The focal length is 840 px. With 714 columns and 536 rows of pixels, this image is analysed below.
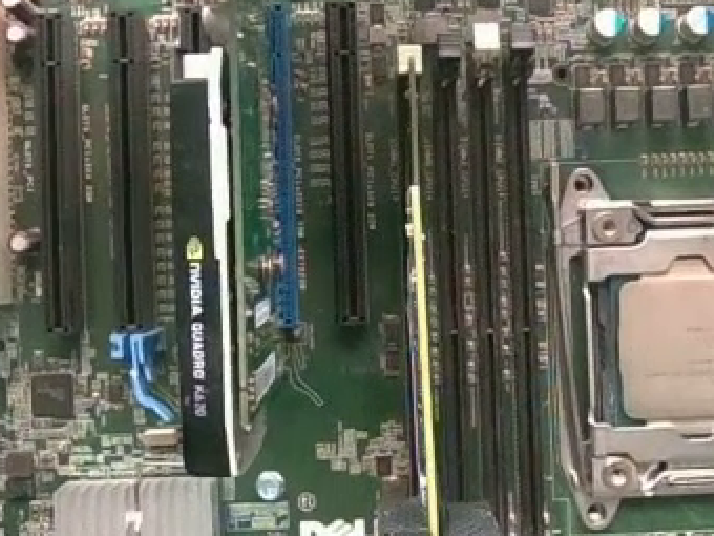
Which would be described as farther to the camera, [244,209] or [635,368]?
[635,368]

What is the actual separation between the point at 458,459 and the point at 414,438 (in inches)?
0.57

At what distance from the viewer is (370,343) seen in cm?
24.1

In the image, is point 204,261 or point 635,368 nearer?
point 204,261

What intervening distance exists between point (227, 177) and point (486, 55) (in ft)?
0.292

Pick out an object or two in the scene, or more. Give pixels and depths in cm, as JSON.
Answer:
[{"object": "processor socket", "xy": [698, 345], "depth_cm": 23.2}, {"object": "black graphics card", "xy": [206, 259], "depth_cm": 17.1}]

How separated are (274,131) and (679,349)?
5.03 inches

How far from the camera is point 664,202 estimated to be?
0.233 metres

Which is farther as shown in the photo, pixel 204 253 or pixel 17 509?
pixel 17 509

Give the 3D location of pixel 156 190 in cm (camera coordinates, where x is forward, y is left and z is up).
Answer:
(23.9, 5.7, 2.2)

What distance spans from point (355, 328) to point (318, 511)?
53 mm

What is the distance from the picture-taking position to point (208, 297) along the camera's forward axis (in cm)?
17.1

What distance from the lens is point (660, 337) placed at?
23.2 cm

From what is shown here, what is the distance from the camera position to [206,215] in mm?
170

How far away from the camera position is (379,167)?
23.8 centimetres

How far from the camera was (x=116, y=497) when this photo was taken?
234mm

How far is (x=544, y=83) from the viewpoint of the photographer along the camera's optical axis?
0.777 ft

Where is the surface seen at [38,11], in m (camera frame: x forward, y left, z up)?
(0.236, 0.091, 0.074)
